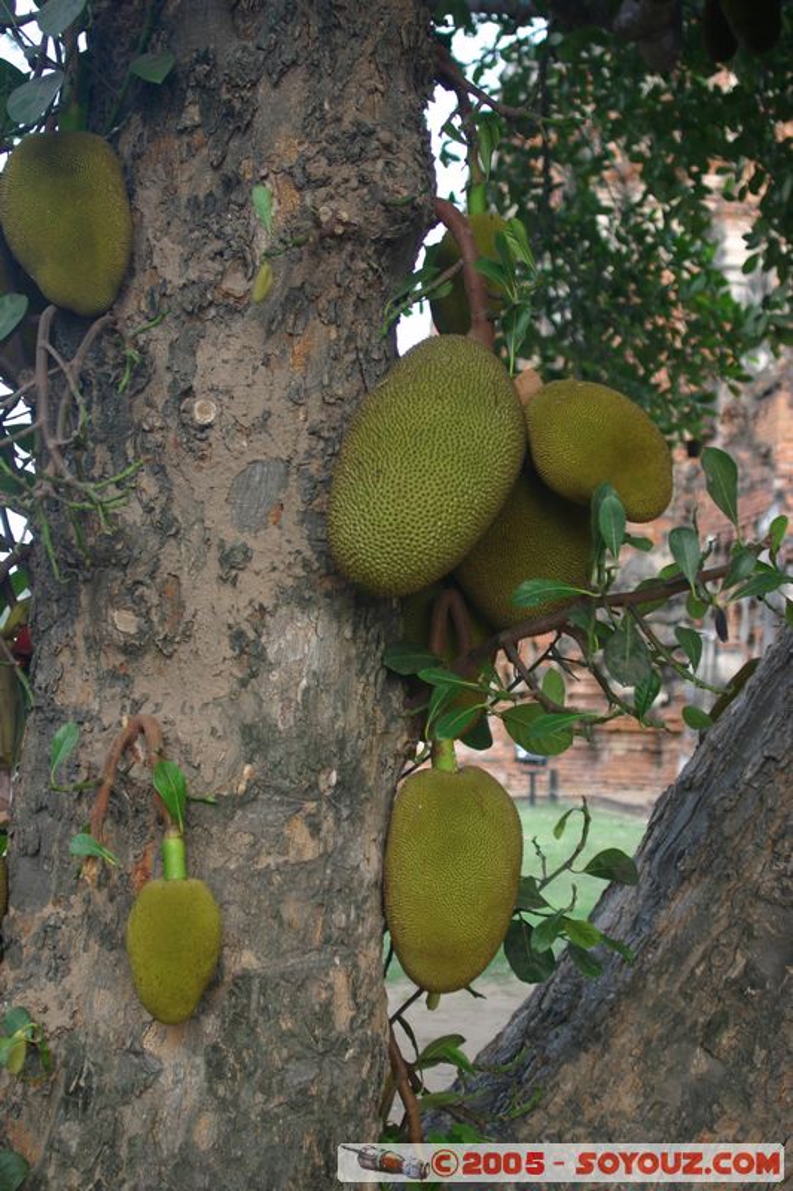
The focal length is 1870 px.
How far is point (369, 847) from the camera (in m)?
2.43
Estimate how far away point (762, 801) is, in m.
2.62
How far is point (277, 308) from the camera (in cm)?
242.5
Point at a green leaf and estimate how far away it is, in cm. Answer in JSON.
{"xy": [722, 481], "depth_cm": 256.0}
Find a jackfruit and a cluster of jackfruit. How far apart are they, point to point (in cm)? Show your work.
Jackfruit: pixel (424, 466), depth ≈ 237.0 cm
Cluster of jackfruit: pixel (484, 478), depth ≈ 241.1 cm
Offset across the image ≈ 7.9 cm
Depth offset = 241.1 − 237.0 = 4.1 cm
Total distance = √(offset across the image² + depth offset²) = √(7.9² + 4.1²) = 8.9 cm
